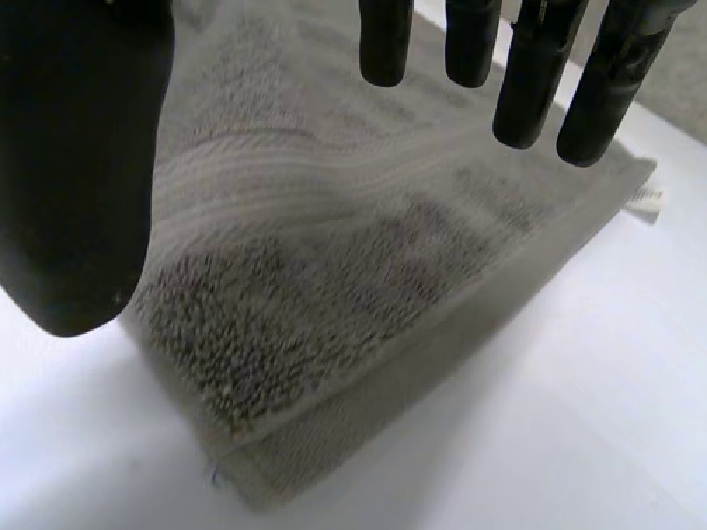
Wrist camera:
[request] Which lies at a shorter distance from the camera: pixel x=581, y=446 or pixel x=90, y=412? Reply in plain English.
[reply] It's pixel x=90, y=412.
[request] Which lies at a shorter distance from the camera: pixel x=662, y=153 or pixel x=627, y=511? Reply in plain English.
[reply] It's pixel x=627, y=511.
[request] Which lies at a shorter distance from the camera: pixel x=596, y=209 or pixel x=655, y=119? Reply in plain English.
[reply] It's pixel x=596, y=209.
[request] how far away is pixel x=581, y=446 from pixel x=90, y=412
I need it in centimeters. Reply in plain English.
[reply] Approximately 14.7 cm.
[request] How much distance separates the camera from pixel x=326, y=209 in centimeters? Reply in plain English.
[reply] It's 21.6 cm away.
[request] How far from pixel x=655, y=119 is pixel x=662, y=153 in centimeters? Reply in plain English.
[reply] About 13.4 cm.
